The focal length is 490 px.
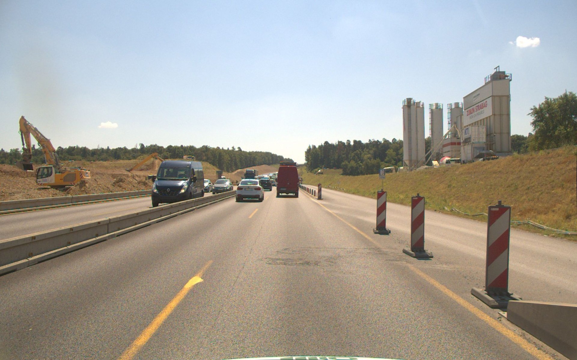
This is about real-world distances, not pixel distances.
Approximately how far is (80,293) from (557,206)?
818 inches

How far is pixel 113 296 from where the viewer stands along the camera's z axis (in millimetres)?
6344

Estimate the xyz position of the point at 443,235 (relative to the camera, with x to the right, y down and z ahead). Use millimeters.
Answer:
(4282, 1605, 13833)

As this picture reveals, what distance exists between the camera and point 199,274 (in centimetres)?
784

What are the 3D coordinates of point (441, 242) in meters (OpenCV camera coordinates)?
(3.79, 1.59, 12.36)

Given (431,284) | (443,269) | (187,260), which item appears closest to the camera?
(431,284)

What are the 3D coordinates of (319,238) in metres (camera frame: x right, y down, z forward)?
(0.68, 1.54, 12.62)

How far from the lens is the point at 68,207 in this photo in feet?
81.6

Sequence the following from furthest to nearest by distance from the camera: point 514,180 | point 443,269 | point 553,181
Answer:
1. point 514,180
2. point 553,181
3. point 443,269

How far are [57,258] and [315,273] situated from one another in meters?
4.98

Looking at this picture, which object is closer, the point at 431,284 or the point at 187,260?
the point at 431,284

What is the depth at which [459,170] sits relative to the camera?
41763mm

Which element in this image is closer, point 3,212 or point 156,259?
point 156,259

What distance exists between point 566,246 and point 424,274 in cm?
605

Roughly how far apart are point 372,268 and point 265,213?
1348 centimetres

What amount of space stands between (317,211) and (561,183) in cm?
1201

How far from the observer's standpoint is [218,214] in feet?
68.1

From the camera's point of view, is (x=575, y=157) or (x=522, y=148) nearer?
(x=575, y=157)

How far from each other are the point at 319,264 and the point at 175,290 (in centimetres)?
299

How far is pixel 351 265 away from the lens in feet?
28.8

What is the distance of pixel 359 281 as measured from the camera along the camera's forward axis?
24.2 ft

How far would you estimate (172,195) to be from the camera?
26.1m

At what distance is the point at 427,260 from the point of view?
949cm
